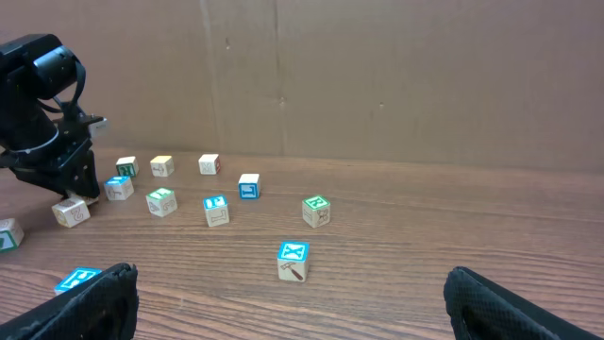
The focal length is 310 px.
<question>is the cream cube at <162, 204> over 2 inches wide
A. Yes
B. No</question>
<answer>B.</answer>
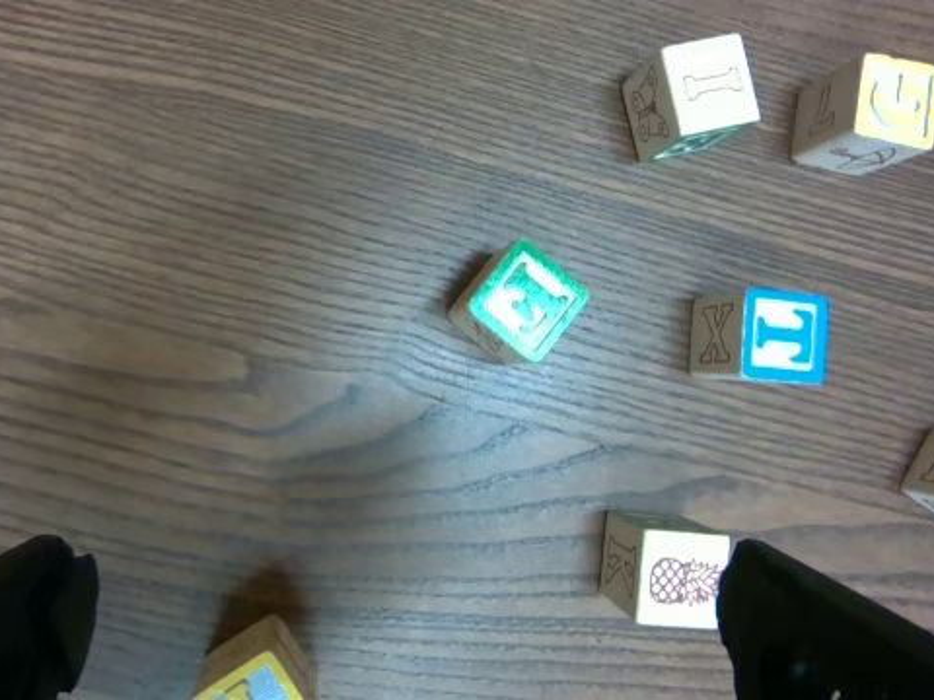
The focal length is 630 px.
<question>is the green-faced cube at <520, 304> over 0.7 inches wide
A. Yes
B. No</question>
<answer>A.</answer>
